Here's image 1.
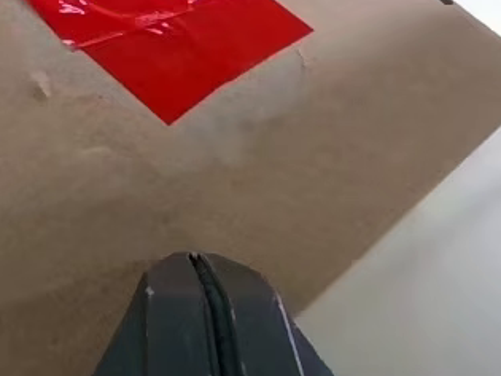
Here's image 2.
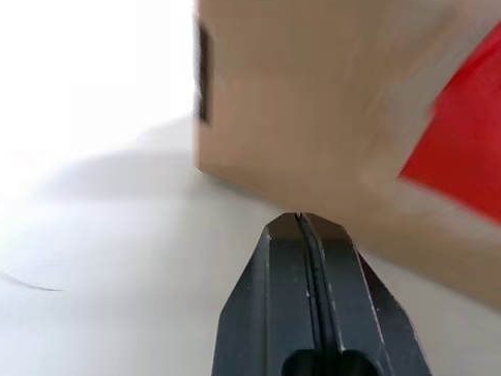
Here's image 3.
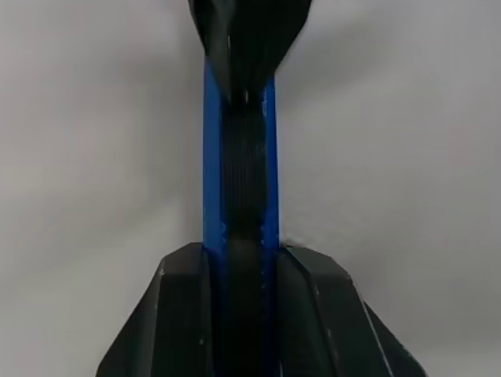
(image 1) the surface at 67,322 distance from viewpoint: 9.1 cm.
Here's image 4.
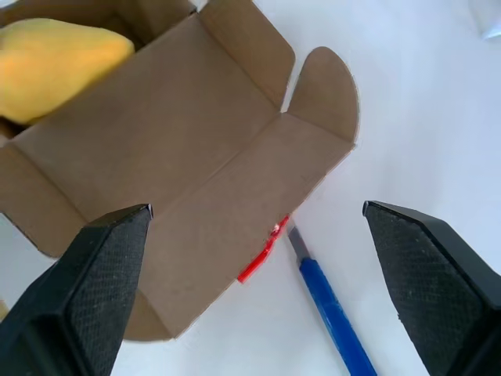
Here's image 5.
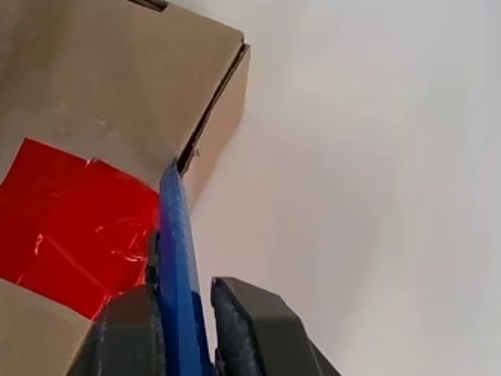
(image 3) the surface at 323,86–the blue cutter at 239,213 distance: 3.5 cm.
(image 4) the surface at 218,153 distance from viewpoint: 22.0 cm.
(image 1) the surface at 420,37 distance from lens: 15.0 cm.
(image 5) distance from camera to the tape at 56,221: 16.7 cm.
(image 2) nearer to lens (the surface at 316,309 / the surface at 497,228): The surface at 316,309.
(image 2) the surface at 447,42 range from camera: 7.7 cm.
